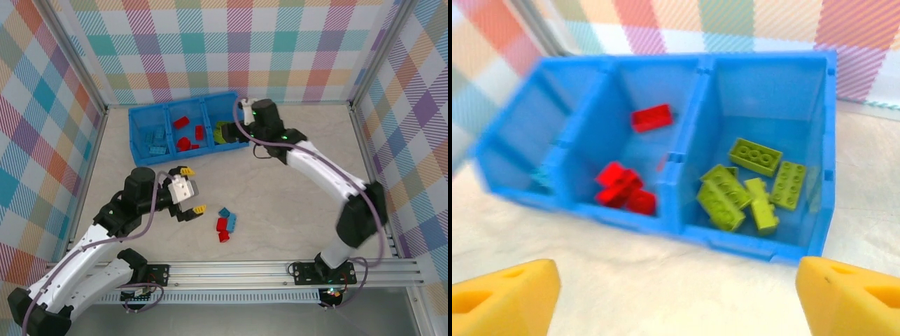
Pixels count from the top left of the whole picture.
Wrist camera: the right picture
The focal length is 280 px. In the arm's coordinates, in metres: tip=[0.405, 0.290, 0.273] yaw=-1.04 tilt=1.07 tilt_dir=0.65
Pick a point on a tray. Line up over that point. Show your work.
Tray: at (732, 241)
Spot straight below the gripper: (726, 330)
Offset right in the image: about 0.018 m
Offset up in the image: about 0.078 m
Image right, in the arm's axes = (cos(yaw), sin(yaw)) = (cos(-1.04), sin(-1.04)) = (0.506, -0.862)
Image up, in the arm's axes = (-sin(yaw), cos(yaw)) = (0.862, 0.506)
Move = offset right * image right + offset up * image up = 0.018 * (0.506, -0.862) + 0.078 * (0.862, 0.506) = (0.076, 0.024) m
New position = tip + move = (0.405, 0.290) + (0.076, 0.024) = (0.481, 0.314) m
Length of the move = sqrt(0.076^2 + 0.024^2) = 0.080 m
Lined up to begin with (within 0.02 m)? 0.080 >= 0.02, so no
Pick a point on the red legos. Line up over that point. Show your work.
Red legos: at (624, 190)
Spot straight below the gripper: (726, 330)
Offset right in the image: about -0.120 m
Offset up in the image: about 0.170 m
Image right, in the arm's axes = (cos(yaw), sin(yaw)) = (cos(-1.04), sin(-1.04)) = (0.506, -0.862)
Image up, in the arm's axes = (-sin(yaw), cos(yaw)) = (0.862, 0.506)
Move = offset right * image right + offset up * image up = -0.120 * (0.506, -0.862) + 0.170 * (0.862, 0.506) = (0.086, 0.189) m
New position = tip + move = (0.405, 0.290) + (0.086, 0.189) = (0.491, 0.479) m
Length of the move = sqrt(0.086^2 + 0.189^2) = 0.208 m
Lined up to begin with (within 0.02 m)? 0.208 >= 0.02, so no
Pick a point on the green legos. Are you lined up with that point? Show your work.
Green legos: at (749, 185)
Spot straight below the gripper: (726, 330)
Offset right in the image: about 0.047 m
Offset up in the image: about 0.152 m
Image right, in the arm's axes = (cos(yaw), sin(yaw)) = (cos(-1.04), sin(-1.04)) = (0.506, -0.862)
Image up, in the arm's axes = (-sin(yaw), cos(yaw)) = (0.862, 0.506)
Move = offset right * image right + offset up * image up = 0.047 * (0.506, -0.862) + 0.152 * (0.862, 0.506) = (0.155, 0.036) m
New position = tip + move = (0.405, 0.290) + (0.155, 0.036) = (0.560, 0.326) m
Length of the move = sqrt(0.155^2 + 0.036^2) = 0.159 m
Lined up (within 0.02 m)? 0.159 >= 0.02, so no
